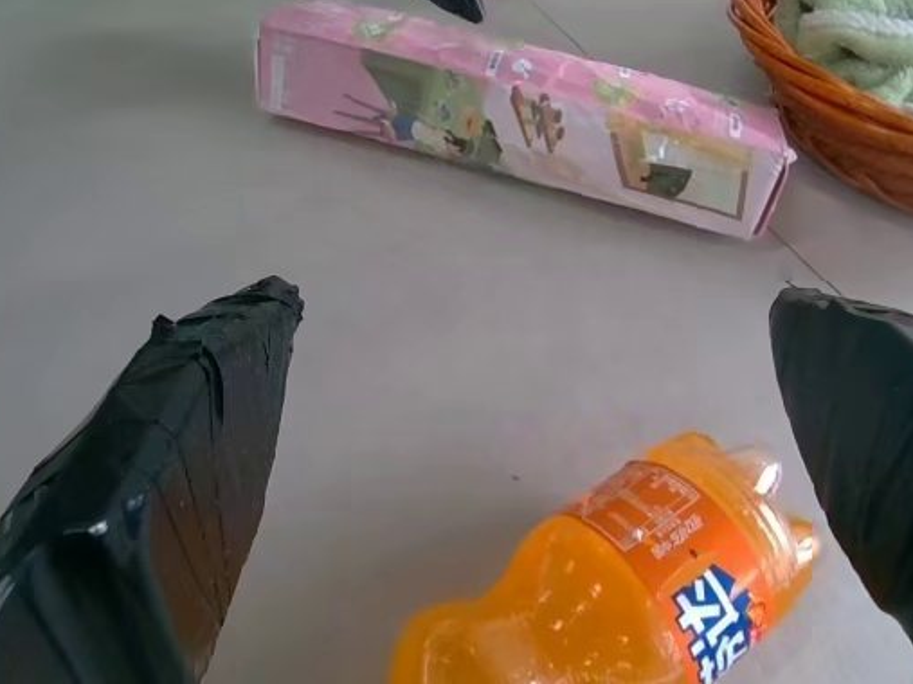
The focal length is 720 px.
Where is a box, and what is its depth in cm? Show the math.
Pixel: (643, 143)
Edge pixels: (260, 41), (784, 179)
Span in pixels = sqrt((784 - 260)^2 + (179 - 41)^2) = 542 px
Physical span: about 26.3 cm
Depth = focal length * physical span / span in pixels = 720 * 26.3 / 542 = 34.9 cm
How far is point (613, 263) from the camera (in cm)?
33.9
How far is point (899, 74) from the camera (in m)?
0.406
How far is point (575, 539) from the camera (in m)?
0.189
